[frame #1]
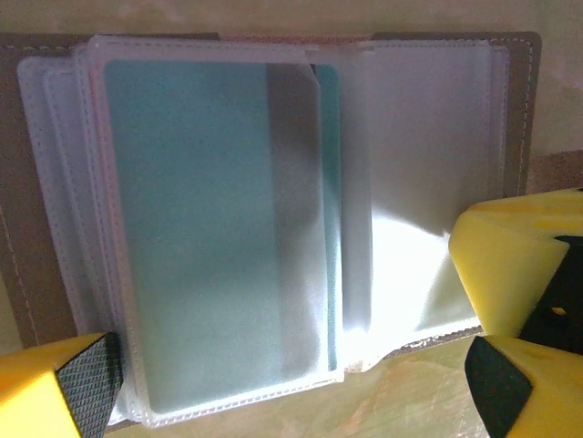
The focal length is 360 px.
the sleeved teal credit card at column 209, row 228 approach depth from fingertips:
0.3 inches.
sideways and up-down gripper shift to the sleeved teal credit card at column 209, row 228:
0.9 inches left; 1.0 inches up.
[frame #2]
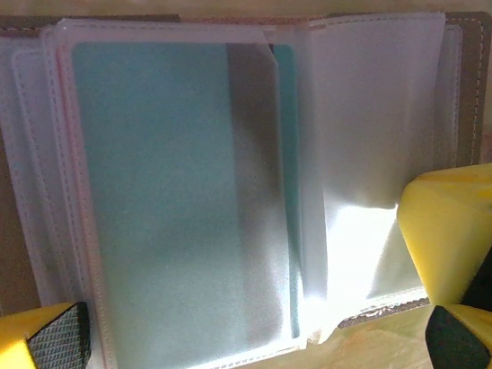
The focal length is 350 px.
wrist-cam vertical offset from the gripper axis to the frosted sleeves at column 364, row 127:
1.5 inches up.
